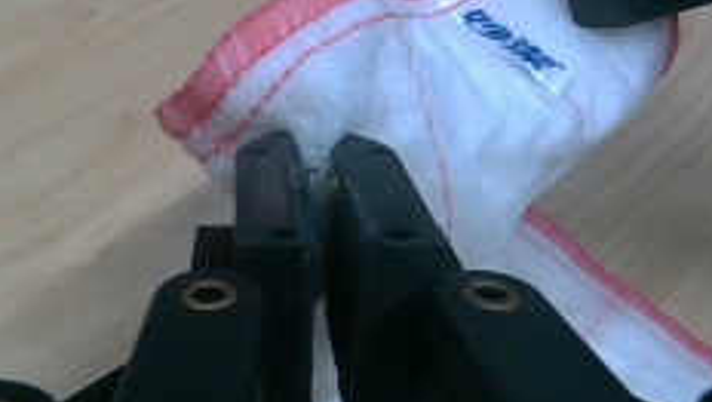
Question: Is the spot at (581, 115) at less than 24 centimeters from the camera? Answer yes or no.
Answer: yes

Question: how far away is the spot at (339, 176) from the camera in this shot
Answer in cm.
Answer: Maybe 9.6 centimeters.

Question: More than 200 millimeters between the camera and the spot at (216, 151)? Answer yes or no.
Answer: no

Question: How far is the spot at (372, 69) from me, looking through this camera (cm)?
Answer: Maybe 10.9 centimeters.

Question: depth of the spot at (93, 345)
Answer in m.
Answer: Close to 0.190 meters.

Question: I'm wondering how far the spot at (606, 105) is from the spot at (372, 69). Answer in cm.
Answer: Best guess: 6.9 centimeters.

